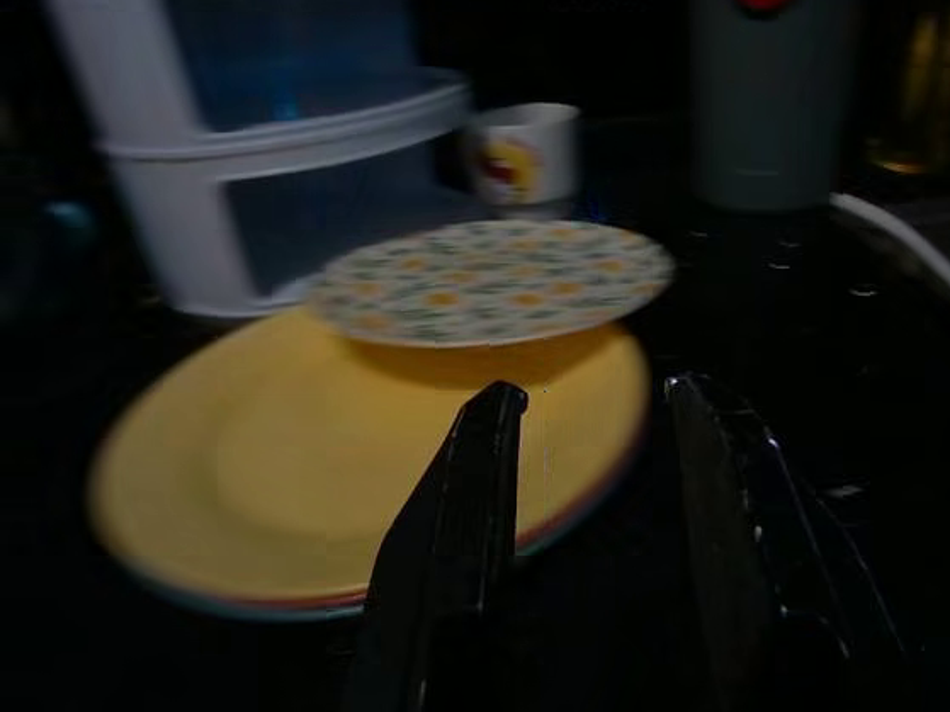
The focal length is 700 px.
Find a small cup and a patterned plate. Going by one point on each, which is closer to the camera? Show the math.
Small cup: pixel (522, 158), depth ≈ 49.1 cm
Patterned plate: pixel (493, 281), depth ≈ 37.4 cm
Depths: 37.4 < 49.1
Closer: patterned plate
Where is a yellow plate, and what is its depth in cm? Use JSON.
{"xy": [255, 480], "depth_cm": 26.5}
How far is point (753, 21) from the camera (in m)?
0.451
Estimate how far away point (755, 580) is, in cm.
7.0
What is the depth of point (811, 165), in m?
0.496
